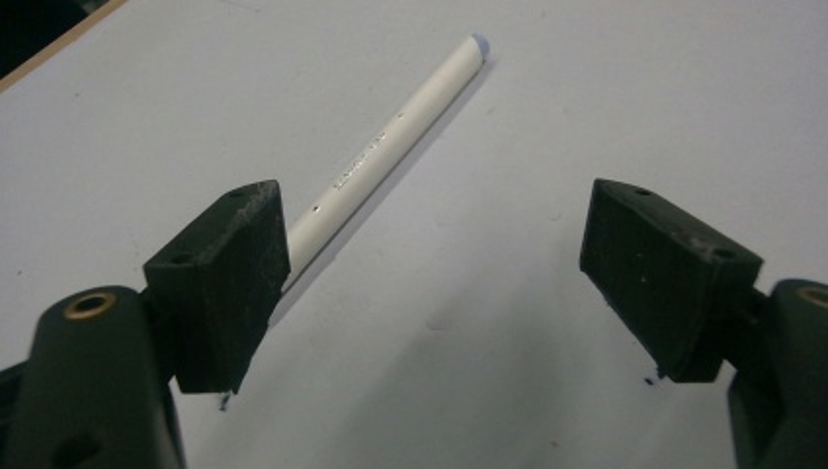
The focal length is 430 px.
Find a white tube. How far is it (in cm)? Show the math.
Position in the image: (317, 225)
Opposite edges: (366, 148), (389, 169)
Size in pixels = √((389 − 366)² + (169 − 148)²) = 31 px
Physical size ≈ 1.1 cm
Distance from the camera = focal length × physical size / size in pixels = 430 × 1.1 / 31 = 15.3 cm
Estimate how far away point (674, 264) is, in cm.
7.8
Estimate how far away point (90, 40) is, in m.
0.312
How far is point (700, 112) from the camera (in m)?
0.142
